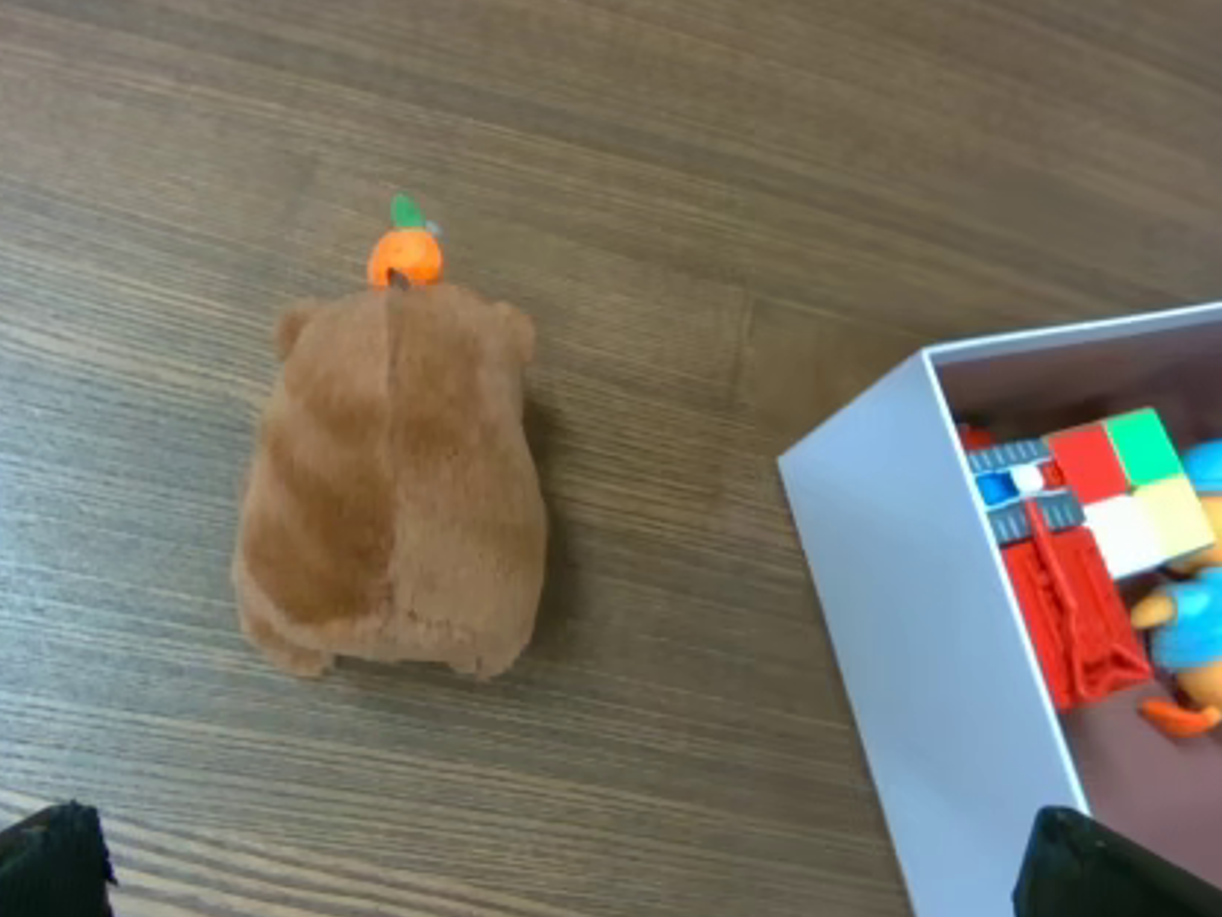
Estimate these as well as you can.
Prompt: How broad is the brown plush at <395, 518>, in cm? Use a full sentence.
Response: The estimated width of the brown plush at <395, 518> is 6.9 centimetres.

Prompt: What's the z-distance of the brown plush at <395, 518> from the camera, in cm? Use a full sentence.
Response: In camera coordinates, the brown plush at <395, 518> has a depth of 21.6 centimetres.

